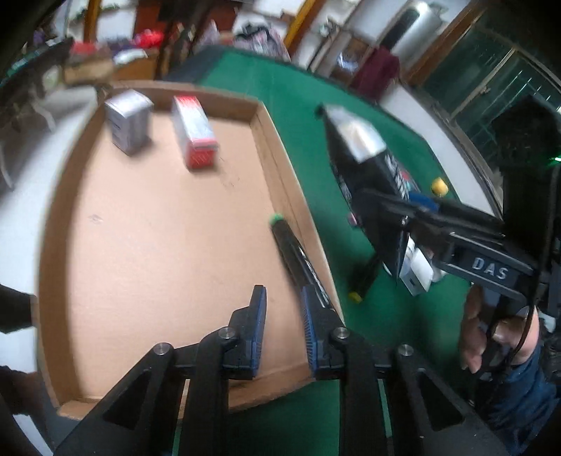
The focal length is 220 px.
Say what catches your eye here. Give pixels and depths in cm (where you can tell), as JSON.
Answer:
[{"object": "green cap", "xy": [276, 219], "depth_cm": 18.6}, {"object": "grey-and-white carton", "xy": [129, 121], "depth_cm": 12.4}, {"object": "shallow brown cardboard tray", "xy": [168, 246], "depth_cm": 13.9}, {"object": "red-and-white carton", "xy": [195, 135], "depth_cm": 15.9}, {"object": "green felt table", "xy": [316, 116]}]

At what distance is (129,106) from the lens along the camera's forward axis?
0.12m

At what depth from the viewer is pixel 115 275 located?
112 millimetres

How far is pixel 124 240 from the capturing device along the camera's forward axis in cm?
12.4

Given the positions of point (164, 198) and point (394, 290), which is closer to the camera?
point (164, 198)

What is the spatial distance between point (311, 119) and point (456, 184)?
53.51 inches

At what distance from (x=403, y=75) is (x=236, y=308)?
7.591ft

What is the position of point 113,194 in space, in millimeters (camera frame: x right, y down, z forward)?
(-135, -35, 132)

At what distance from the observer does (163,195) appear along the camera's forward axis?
6.03 inches

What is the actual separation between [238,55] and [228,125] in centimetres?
35.5

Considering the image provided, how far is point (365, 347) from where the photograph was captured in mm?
66

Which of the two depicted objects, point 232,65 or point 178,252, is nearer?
point 178,252

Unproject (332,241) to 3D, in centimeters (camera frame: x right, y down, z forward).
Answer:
(5.3, 0.3, 22.1)

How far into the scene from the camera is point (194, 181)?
0.17 meters

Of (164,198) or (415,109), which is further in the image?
(415,109)

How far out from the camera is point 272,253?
0.582ft

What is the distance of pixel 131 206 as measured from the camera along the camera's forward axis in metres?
0.14

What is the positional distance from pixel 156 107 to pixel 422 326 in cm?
42.6
